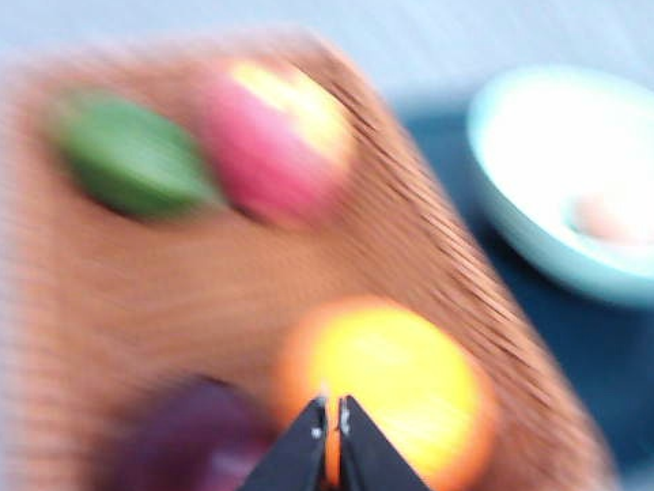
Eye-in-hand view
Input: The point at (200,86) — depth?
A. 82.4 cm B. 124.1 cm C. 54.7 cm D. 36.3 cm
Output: D.
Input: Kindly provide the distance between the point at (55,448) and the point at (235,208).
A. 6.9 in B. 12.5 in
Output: A.
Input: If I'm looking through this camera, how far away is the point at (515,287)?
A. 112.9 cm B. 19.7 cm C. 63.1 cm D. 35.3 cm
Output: D.
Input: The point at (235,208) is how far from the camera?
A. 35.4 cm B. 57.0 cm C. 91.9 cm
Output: A.
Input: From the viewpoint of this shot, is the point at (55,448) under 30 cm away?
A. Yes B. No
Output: A.
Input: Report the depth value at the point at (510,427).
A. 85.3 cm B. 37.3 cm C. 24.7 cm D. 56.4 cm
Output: C.
